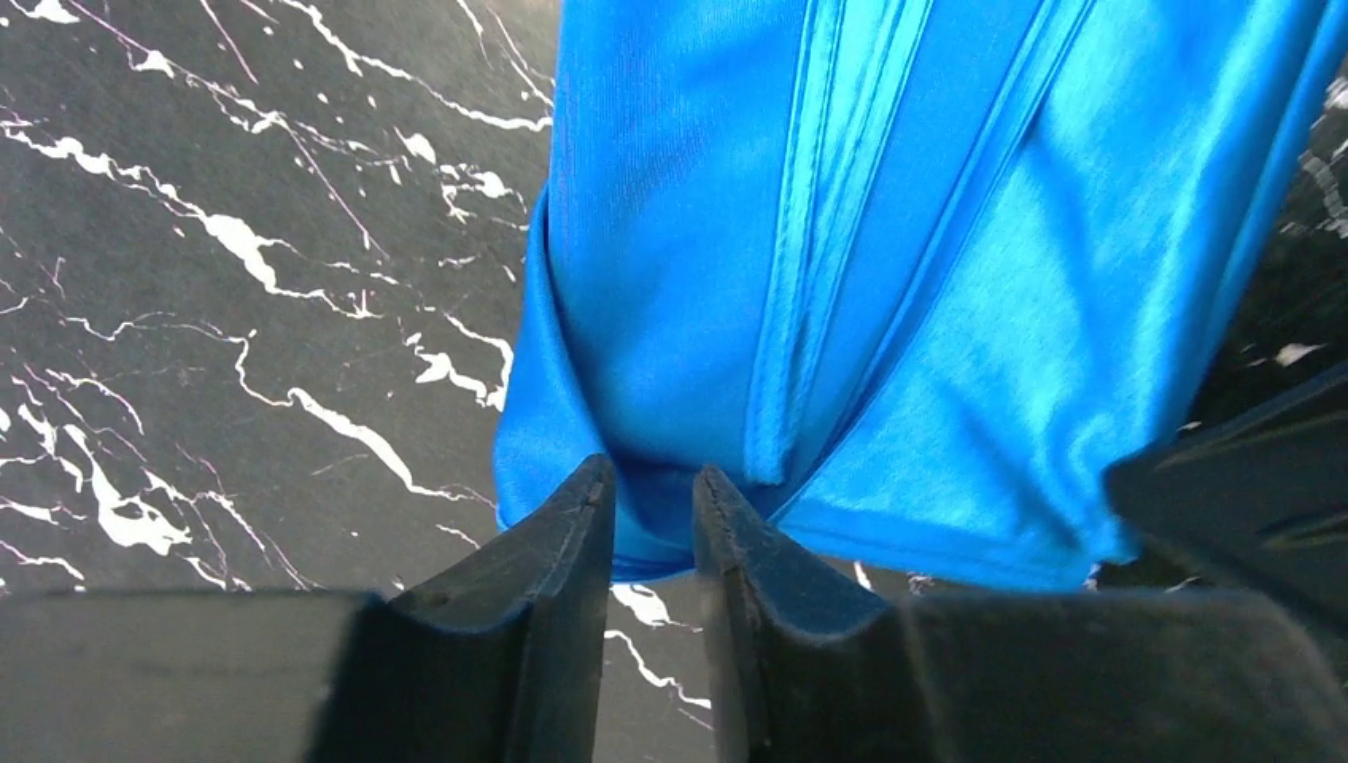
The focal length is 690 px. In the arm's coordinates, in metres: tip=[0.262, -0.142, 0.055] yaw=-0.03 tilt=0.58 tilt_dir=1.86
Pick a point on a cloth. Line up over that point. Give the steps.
Cloth: pixel (905, 213)
Spot straight below the gripper: (674, 422)
Gap right in the image ≈ 0.051 m
Gap up in the image ≈ 0.053 m
Image right, in the arm's axes = (cos(yaw), sin(yaw)) = (cos(-0.03), sin(-0.03)) = (1.000, -0.030)
Image up, in the arm's axes = (-sin(yaw), cos(yaw)) = (0.030, 1.000)
Move = gap right × image right + gap up × image up = 0.051 × (1.000, -0.030) + 0.053 × (0.030, 1.000) = (0.053, 0.051) m
Target = tip + move = (0.262, -0.142) + (0.053, 0.051) = (0.315, -0.091) m
Distance to move = √(0.053² + 0.051²) = 0.074 m
Lined up to begin with (within 0.02 m)? 0.074 ≥ 0.02, so no
